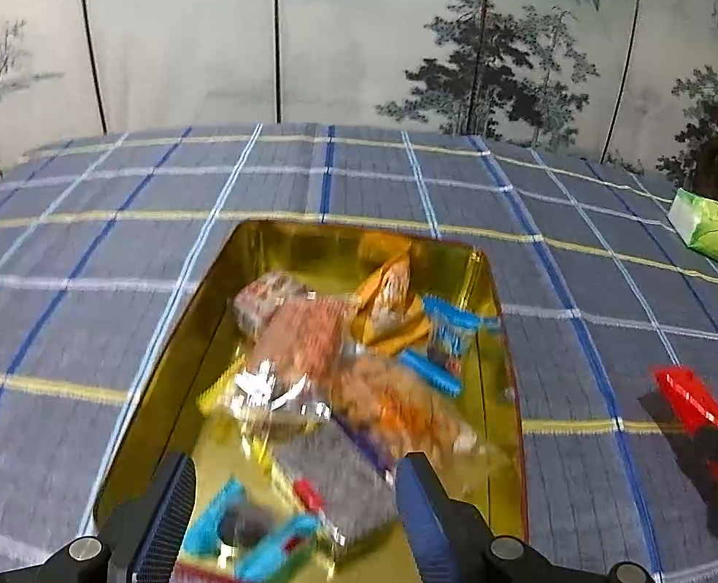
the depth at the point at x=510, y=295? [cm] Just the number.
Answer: 35.2
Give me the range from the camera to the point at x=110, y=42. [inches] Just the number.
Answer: 35.9
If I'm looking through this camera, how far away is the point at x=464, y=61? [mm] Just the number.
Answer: 1013
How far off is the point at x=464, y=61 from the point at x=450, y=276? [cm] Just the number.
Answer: 92.2
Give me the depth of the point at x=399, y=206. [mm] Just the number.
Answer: 447
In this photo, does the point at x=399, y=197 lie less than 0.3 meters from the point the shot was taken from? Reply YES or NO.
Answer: NO.
